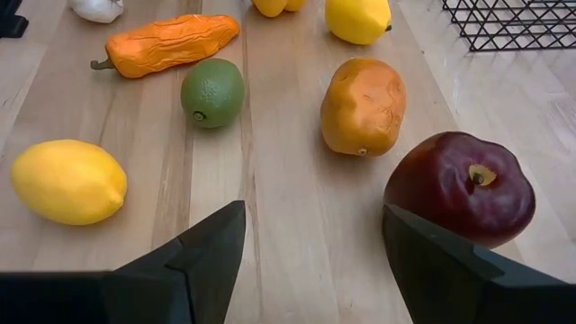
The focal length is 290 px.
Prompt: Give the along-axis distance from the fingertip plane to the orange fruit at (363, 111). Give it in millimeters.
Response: 101

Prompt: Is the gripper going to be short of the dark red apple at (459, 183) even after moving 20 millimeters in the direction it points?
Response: Yes

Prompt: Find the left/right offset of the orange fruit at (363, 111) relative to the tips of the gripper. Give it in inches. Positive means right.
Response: 1.5

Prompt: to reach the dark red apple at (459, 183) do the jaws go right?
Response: Yes

